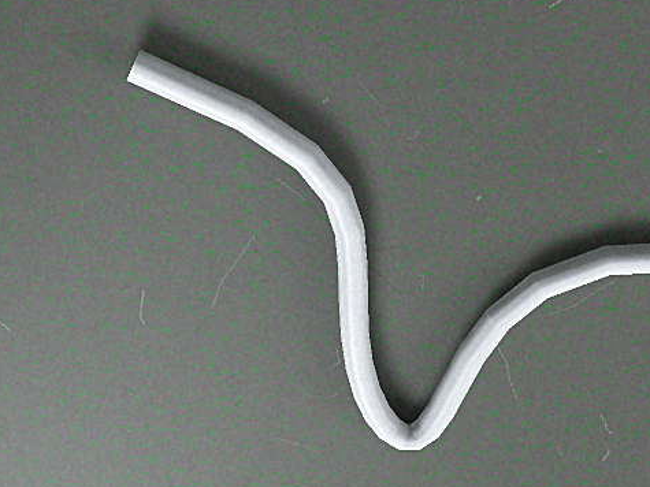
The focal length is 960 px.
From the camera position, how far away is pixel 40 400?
0.789ft

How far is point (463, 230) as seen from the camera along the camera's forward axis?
223mm

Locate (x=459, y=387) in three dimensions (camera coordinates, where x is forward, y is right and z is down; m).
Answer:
(0.235, 0.033, 0.035)

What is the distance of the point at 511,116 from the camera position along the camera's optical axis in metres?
0.21

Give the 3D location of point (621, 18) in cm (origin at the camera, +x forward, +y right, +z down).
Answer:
(20.0, 6.2, -4.7)

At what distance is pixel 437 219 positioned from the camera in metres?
0.22

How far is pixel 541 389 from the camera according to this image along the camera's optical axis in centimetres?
24.5

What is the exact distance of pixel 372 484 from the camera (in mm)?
258

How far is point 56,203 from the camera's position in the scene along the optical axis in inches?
8.47

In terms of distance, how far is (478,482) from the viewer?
0.26 metres

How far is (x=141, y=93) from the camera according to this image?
204 millimetres

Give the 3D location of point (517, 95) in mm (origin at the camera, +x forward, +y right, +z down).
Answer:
(207, 41, -32)
